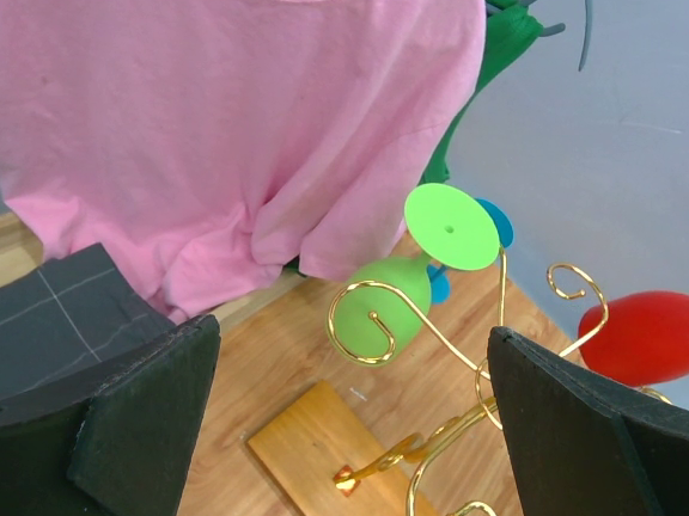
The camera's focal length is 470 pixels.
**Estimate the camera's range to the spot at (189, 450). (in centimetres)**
In camera coordinates, the spot at (189, 450) has a depth of 12.7 centimetres.

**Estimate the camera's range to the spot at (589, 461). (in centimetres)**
In camera coordinates, the spot at (589, 461) has a depth of 8.3 centimetres.

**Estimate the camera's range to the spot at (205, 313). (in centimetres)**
In camera coordinates, the spot at (205, 313) has a depth of 53.8 centimetres.

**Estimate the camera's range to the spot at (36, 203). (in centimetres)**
In camera coordinates, the spot at (36, 203) has a depth of 52.3 centimetres.

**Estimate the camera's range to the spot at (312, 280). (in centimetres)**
In camera coordinates, the spot at (312, 280) has a depth of 67.6 centimetres.

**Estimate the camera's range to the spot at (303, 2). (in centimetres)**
In camera coordinates, the spot at (303, 2) has a depth of 31.8 centimetres.

